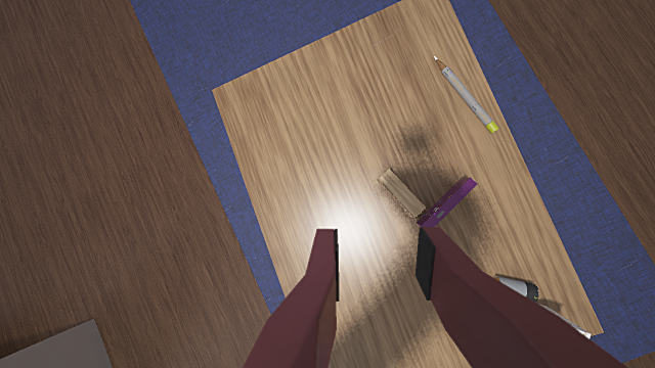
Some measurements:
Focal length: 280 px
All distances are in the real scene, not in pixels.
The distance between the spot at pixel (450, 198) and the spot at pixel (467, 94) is 16.7 centimeters.
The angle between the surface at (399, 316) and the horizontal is 0°.
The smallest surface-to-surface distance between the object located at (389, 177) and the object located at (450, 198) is 0.9 centimeters.
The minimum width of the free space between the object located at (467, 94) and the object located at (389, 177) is 15.0 centimeters.
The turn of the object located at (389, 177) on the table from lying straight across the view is 48°.
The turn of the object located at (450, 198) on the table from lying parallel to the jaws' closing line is 45°.
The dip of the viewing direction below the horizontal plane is 81°.
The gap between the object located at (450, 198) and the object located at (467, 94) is 8.4 centimeters.
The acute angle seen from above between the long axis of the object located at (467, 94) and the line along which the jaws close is 56°.
